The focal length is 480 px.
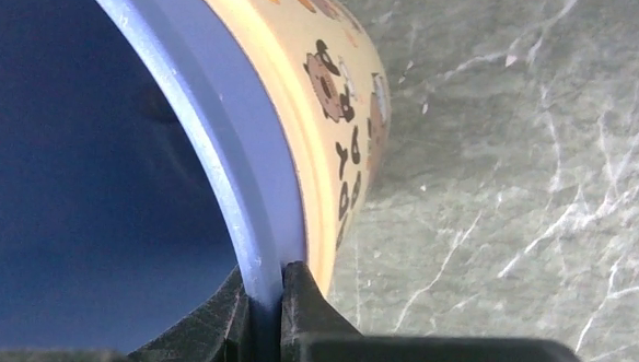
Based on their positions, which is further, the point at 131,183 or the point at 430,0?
the point at 430,0

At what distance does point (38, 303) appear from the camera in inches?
8.23

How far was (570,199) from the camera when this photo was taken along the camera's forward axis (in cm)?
39.1

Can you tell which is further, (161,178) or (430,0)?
(430,0)

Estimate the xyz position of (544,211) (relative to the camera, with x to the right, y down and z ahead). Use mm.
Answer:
(183, 26, 396)

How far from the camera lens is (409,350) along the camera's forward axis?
0.033 metres

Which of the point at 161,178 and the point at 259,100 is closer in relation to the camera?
the point at 259,100

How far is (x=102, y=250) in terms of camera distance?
22.8cm

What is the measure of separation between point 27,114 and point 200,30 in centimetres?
14.4

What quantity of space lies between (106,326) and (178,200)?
0.075 metres

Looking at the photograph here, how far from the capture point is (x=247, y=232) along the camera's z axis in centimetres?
10.6

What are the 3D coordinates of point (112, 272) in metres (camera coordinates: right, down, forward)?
(-0.102, 0.045, 0.225)

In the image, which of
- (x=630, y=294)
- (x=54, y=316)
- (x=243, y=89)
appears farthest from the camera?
(x=630, y=294)

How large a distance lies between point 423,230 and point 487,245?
2.12 inches

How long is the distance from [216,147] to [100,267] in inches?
6.21

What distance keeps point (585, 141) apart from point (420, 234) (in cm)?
14.8

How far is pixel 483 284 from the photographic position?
41.2 centimetres

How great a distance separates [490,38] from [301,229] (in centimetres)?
32.2

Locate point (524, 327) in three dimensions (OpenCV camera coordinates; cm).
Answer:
(17.4, 12.5, 40.6)

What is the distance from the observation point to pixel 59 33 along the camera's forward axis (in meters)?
0.205

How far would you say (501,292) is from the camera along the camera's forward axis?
1.342 feet

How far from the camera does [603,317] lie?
0.391 meters

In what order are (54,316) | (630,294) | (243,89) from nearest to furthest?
1. (243,89)
2. (54,316)
3. (630,294)
